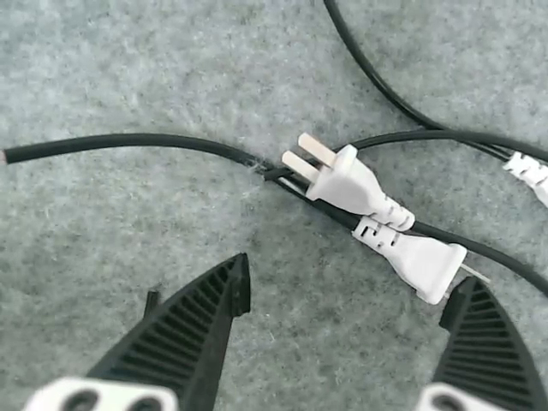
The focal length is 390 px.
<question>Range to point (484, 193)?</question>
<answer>0.16 metres</answer>
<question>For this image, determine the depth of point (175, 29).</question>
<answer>0.15 metres</answer>
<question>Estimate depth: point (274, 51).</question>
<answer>0.16 metres</answer>
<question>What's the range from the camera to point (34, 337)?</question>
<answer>0.14 metres</answer>
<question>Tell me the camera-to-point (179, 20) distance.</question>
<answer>0.15 metres</answer>
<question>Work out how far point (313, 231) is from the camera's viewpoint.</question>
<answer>0.15 metres</answer>
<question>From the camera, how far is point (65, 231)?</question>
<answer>0.14 metres</answer>
